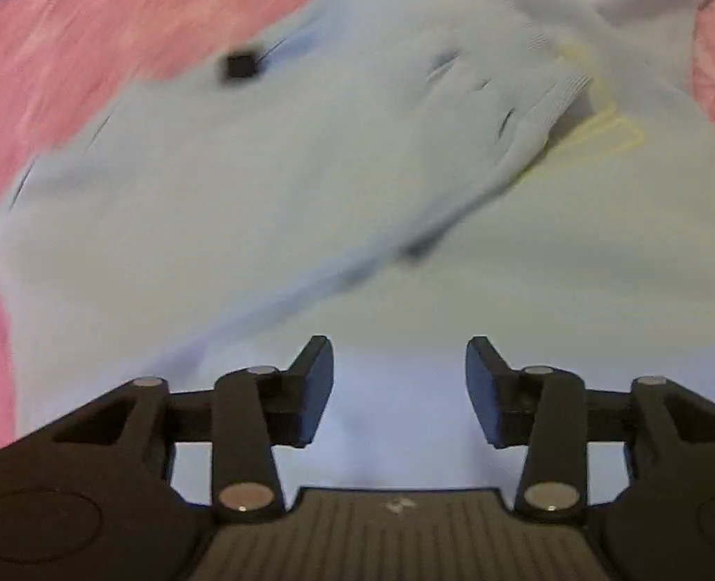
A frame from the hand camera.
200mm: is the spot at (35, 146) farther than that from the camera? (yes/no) yes
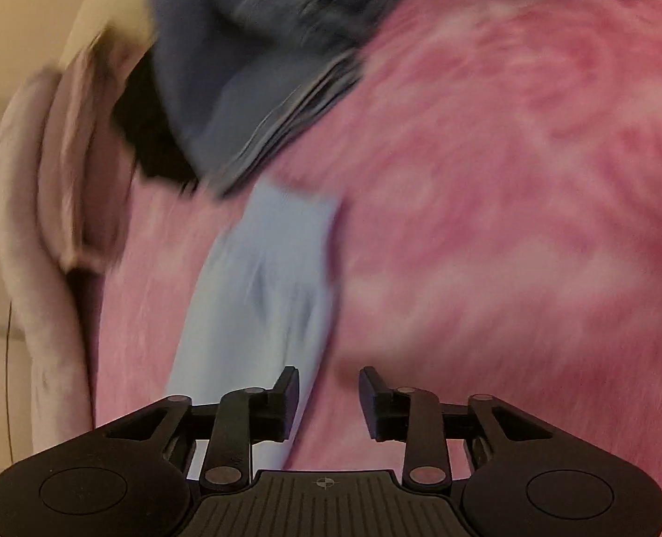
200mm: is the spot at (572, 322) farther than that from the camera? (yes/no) no
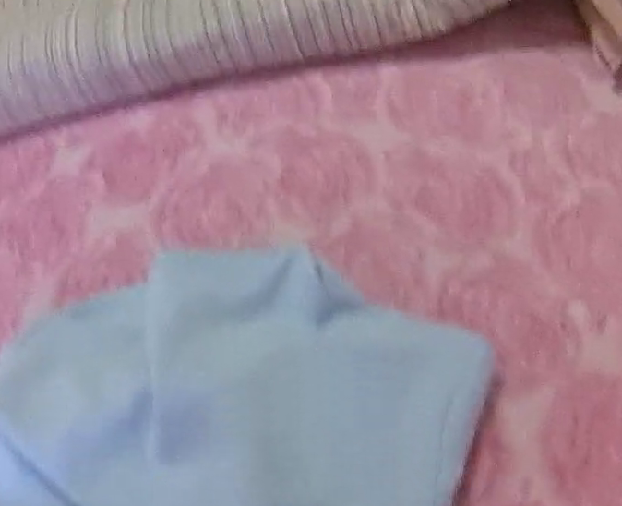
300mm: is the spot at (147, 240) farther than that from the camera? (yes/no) yes
